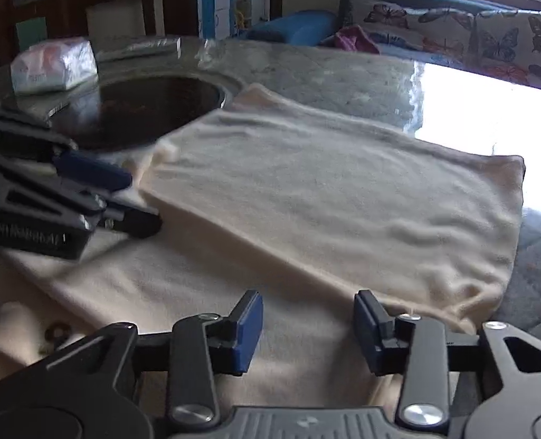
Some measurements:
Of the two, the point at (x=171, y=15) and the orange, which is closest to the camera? not in frame
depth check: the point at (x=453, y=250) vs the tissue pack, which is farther tissue pack
